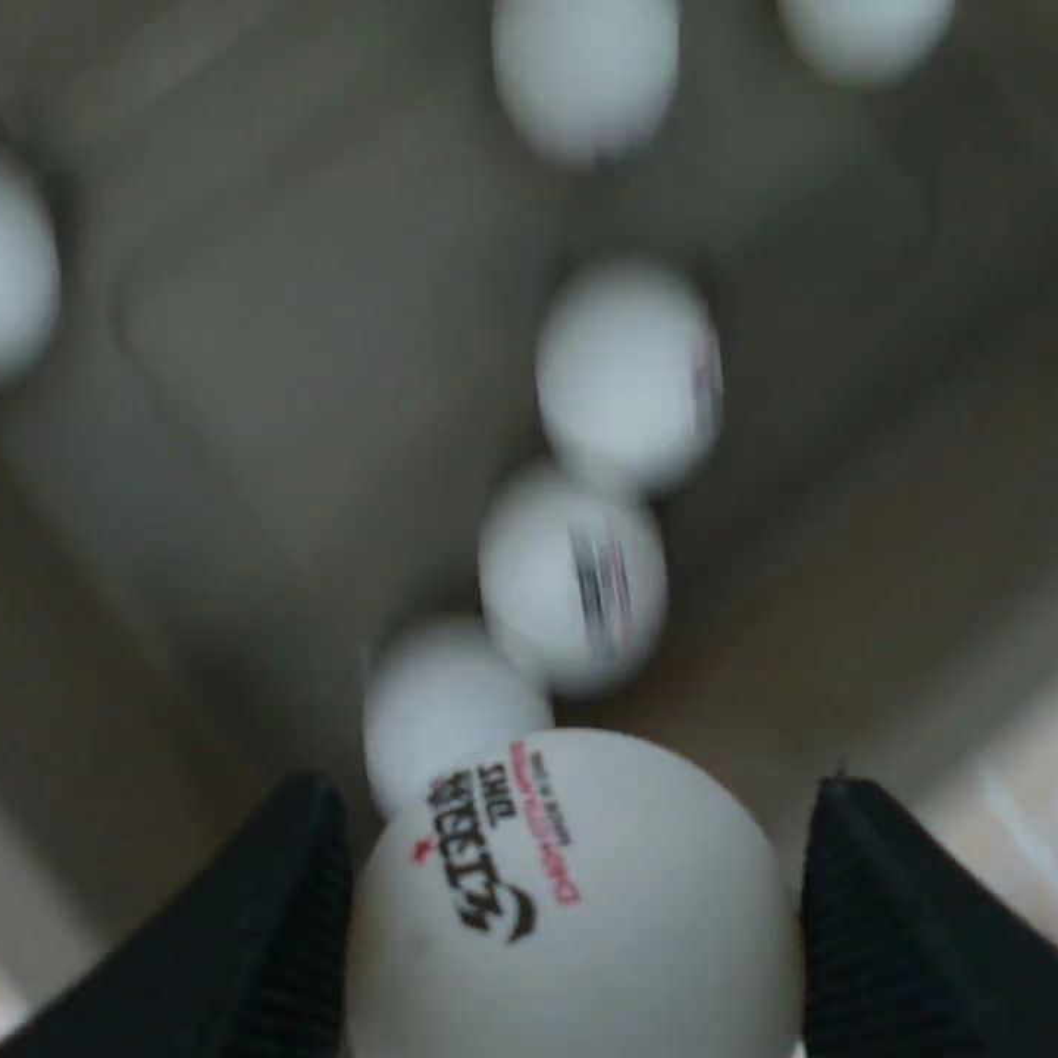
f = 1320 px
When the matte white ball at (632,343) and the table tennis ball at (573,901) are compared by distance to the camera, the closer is the table tennis ball.
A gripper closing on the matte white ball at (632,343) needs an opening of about 4.0cm.
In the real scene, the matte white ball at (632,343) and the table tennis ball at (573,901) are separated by 19.3cm, point to point.
